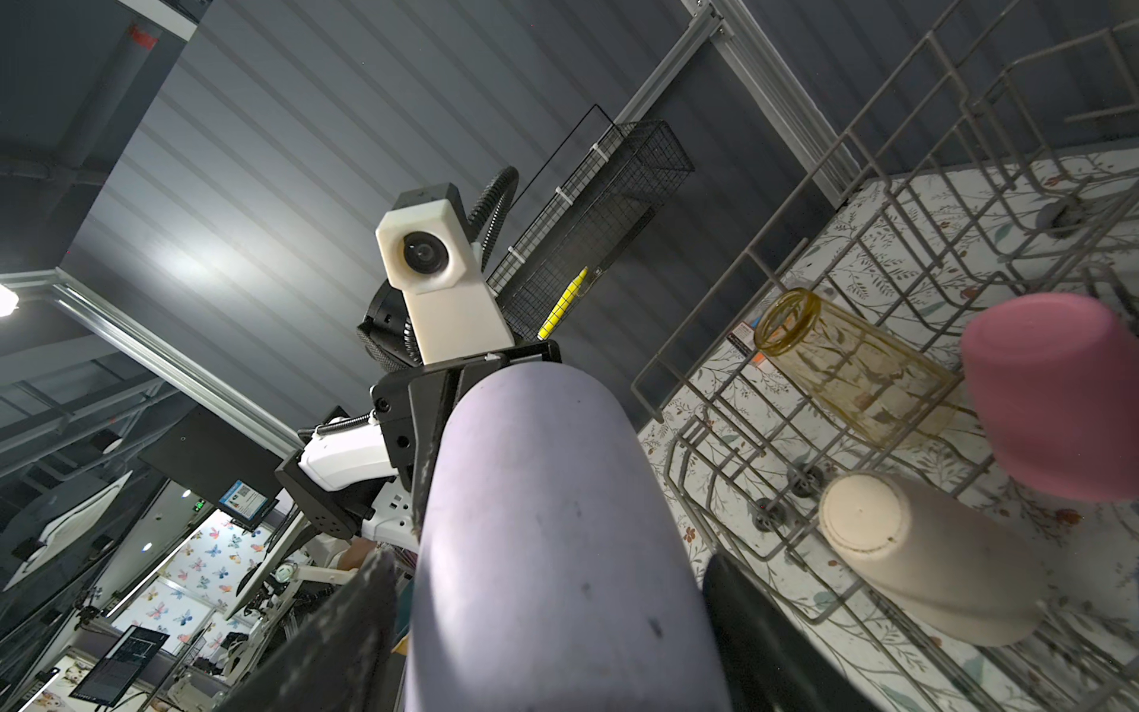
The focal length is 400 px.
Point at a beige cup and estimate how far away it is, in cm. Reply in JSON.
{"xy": [927, 550], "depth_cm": 21.8}
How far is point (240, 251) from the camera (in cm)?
67.2
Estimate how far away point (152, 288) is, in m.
0.671
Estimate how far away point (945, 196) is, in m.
0.531
